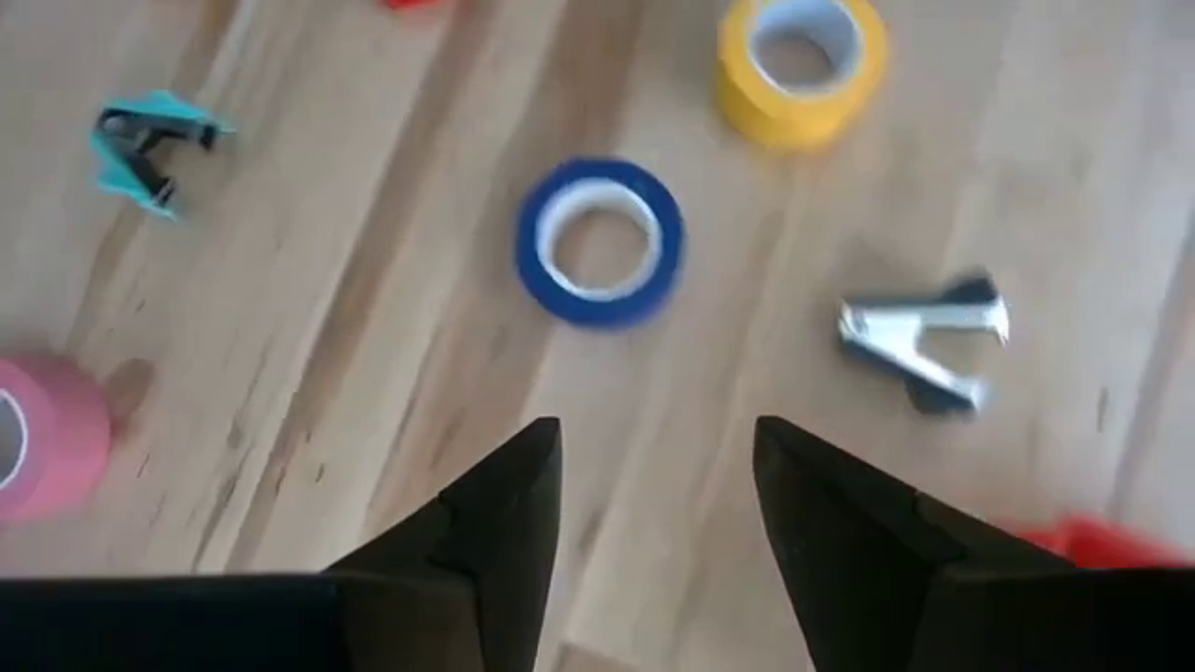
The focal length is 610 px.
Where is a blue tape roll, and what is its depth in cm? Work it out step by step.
Position in the image: (590, 183)
Endpoints: (589, 326), (610, 159)
Apparent span = √((610 − 589)² + (326 − 159)²) = 168 px
Real span ≈ 6.2 cm
Distance = focal length × real span / apparent span = 610 × 6.2 / 168 = 22.5 cm
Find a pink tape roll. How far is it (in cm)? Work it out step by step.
Position in the image: (56, 426)
Endpoints: (55, 359), (55, 512)
Apparent span = 512 − 359 = 153 px
Real span ≈ 5.9 cm
Distance = focal length × real span / apparent span = 610 × 5.9 / 153 = 23.5 cm
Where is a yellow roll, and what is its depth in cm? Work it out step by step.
Position in the image: (790, 118)
Endpoints: (719, 74), (882, 74)
Apparent span = 882 − 719 = 163 px
Real span ≈ 6.0 cm
Distance = focal length × real span / apparent span = 610 × 6.0 / 163 = 22.5 cm
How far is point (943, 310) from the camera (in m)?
0.216
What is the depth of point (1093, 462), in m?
0.228
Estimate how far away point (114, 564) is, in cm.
23.1
